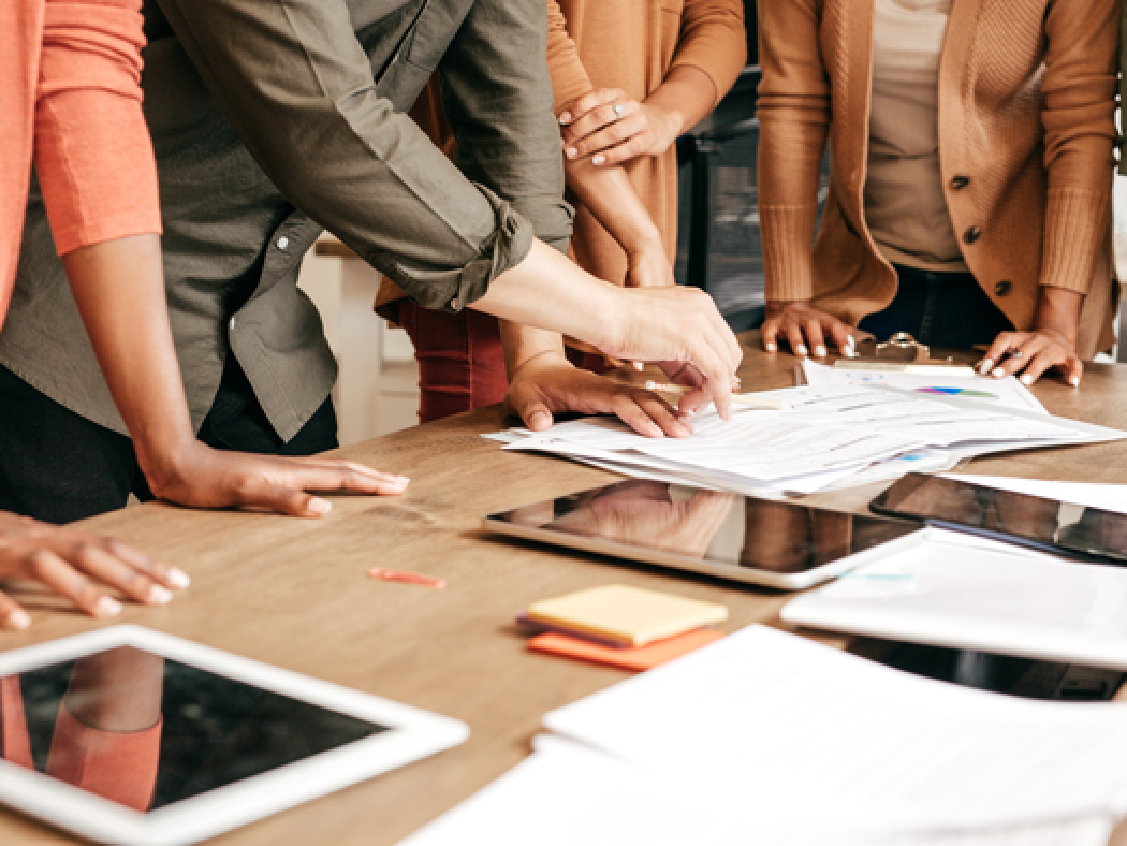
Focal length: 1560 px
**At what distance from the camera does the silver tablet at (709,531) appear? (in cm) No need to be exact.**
88 centimetres

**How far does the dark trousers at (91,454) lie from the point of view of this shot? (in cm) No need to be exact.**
120 centimetres

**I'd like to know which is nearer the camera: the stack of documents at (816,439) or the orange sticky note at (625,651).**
The orange sticky note

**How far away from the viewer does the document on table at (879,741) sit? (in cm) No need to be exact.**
64 centimetres

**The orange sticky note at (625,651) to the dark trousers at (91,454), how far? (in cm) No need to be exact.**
64 centimetres

